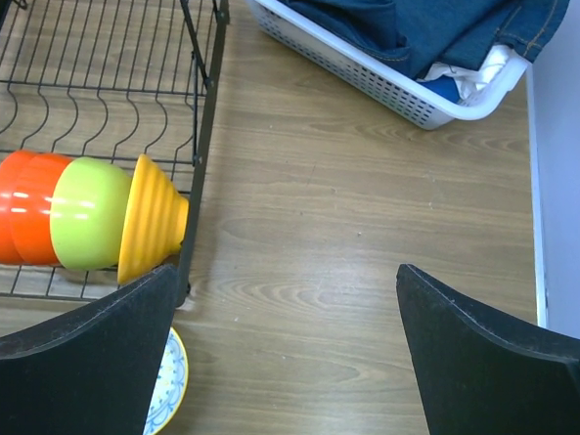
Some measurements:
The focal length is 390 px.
[INFO] farthest of the spot at x=58, y=176 and the spot at x=263, y=292: The spot at x=263, y=292
[INFO] sensor-to-spot at x=223, y=232 distance: 44.3 cm
[INFO] the spot at x=286, y=299-the spot at x=469, y=405 closer to camera: The spot at x=469, y=405
[INFO] the spot at x=464, y=204 ↔ the spot at x=286, y=299 distance: 24.2 cm
